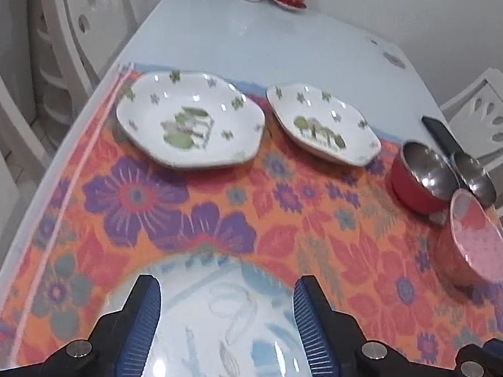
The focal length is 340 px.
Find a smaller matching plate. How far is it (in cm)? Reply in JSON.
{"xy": [328, 127], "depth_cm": 53.2}
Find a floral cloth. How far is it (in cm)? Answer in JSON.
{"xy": [288, 210], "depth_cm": 40.3}
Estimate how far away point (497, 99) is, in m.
0.81
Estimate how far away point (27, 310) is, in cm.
25.3
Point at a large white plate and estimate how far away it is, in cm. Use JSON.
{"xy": [185, 119], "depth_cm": 44.9}
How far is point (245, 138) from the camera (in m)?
0.44
